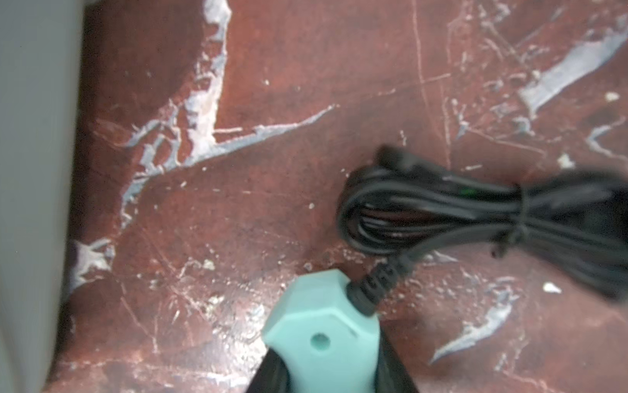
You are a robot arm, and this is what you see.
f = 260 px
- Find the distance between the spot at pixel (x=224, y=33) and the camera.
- 94 millimeters.
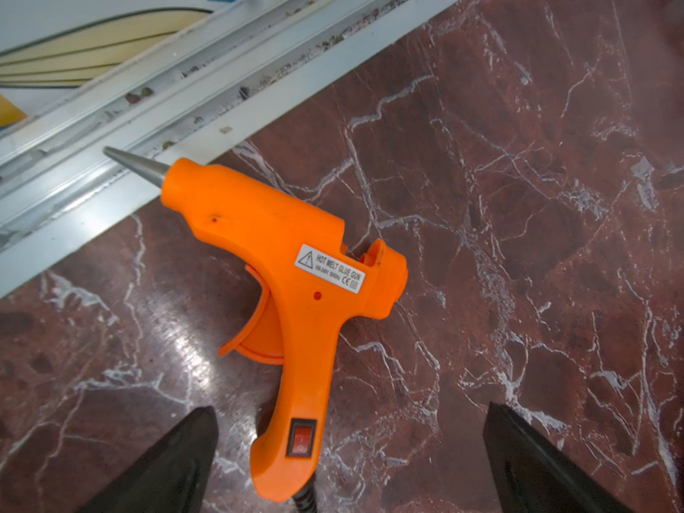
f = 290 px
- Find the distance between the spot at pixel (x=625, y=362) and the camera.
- 172 millimeters.
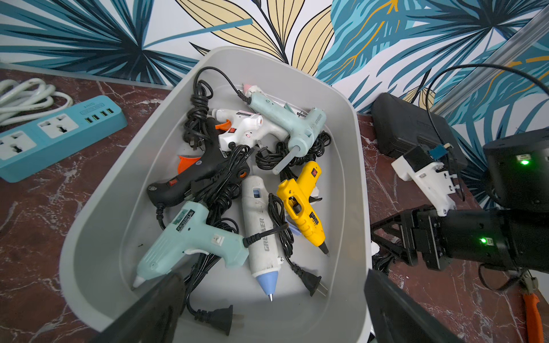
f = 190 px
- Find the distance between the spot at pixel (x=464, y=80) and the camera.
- 595 millimeters.
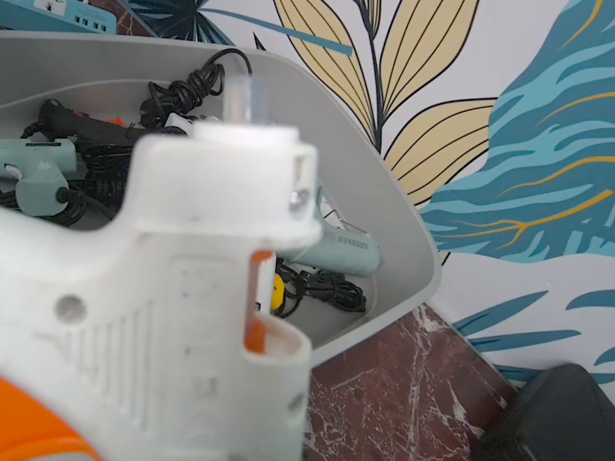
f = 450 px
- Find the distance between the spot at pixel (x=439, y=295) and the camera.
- 637 millimeters.
